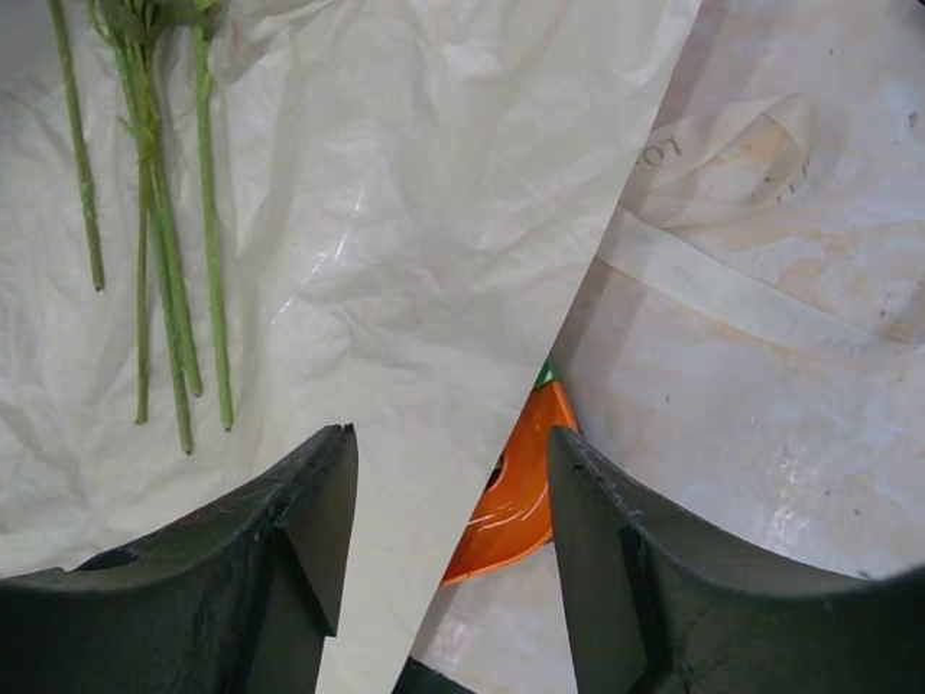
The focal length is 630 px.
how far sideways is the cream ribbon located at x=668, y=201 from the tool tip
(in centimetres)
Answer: 9.7 cm right
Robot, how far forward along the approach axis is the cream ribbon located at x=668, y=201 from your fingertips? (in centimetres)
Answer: 15.3 cm
